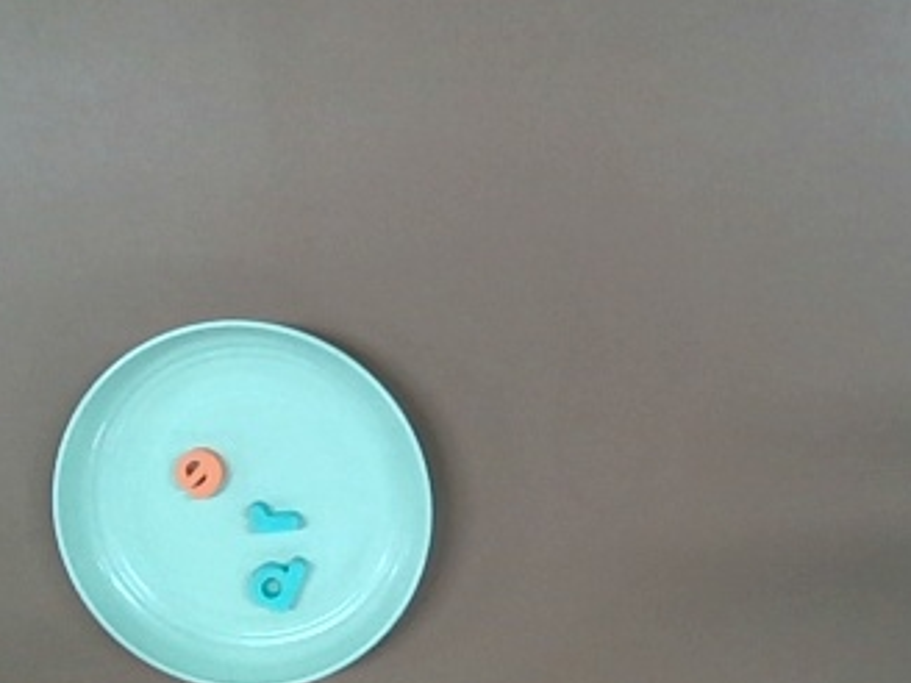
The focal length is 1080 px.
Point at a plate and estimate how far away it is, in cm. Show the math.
Location: (234, 592)
Opposite edges: (54, 506), (431, 506)
Span in pixels = 431 - 54 = 377 px
Real span: about 19.8 cm
Depth = focal length * real span / span in pixels = 1080 * 19.8 / 377 = 56.7 cm
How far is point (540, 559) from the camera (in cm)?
58.1
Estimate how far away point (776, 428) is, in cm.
56.6
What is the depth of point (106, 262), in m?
0.565
